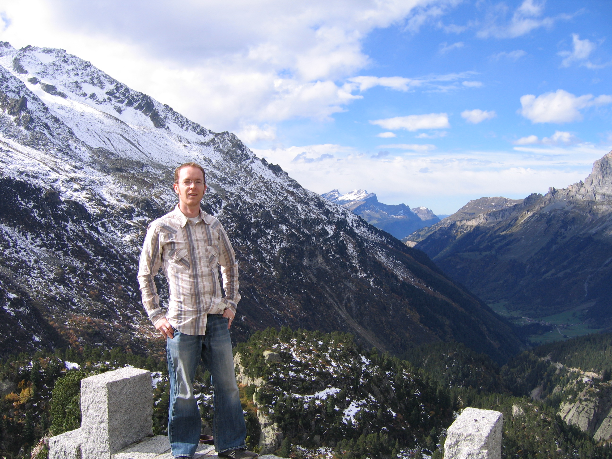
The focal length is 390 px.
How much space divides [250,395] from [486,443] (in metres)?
25.0

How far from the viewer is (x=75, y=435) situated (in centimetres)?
893

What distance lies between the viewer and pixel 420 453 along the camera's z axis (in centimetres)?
3481

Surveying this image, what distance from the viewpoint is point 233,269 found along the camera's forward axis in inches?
336

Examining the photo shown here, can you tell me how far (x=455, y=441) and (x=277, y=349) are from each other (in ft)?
103

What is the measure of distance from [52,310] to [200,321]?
257 ft

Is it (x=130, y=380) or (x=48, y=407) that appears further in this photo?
(x=48, y=407)

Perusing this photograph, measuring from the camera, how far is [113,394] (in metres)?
8.29

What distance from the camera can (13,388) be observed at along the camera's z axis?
21.9m

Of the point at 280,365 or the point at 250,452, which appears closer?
the point at 250,452

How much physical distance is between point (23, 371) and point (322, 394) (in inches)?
899

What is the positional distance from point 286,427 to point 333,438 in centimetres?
502

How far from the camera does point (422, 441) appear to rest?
3934 cm

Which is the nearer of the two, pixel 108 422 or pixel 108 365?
pixel 108 422

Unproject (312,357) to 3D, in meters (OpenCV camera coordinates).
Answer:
(0.73, 13.44, 40.81)

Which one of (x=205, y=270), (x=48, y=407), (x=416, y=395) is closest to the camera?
(x=205, y=270)

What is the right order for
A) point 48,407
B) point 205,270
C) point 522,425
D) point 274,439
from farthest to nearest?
point 522,425
point 274,439
point 48,407
point 205,270

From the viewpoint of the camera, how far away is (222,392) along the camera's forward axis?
27.3 feet

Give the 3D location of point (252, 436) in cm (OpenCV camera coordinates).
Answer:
(-359, 1401, 2627)

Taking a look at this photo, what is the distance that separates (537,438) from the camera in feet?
215

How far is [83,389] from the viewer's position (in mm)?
8633

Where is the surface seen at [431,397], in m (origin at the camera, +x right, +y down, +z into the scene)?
(16.15, 21.64, 50.06)

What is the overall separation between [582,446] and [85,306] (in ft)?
315
